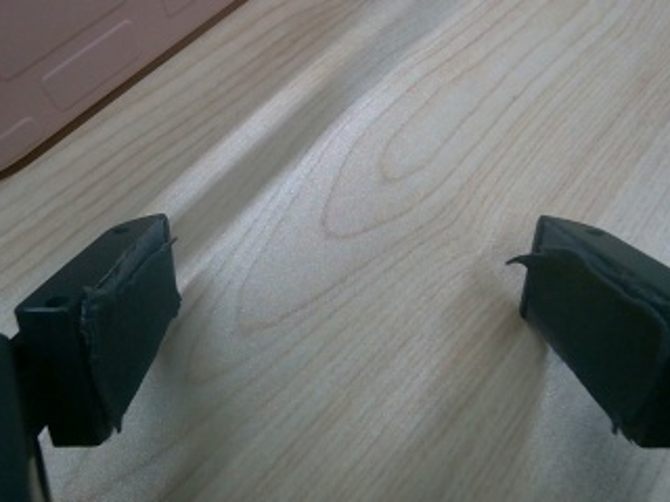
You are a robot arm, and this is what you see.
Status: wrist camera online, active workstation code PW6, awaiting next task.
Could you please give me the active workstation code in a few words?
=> Workstation code PW6
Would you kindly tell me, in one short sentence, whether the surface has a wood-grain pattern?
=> Yes, the surface has a wood-grain pattern.
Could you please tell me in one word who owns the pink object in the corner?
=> Unknown
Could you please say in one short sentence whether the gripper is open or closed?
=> The gripper is open.
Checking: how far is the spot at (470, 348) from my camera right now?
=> about 10.7 centimetres
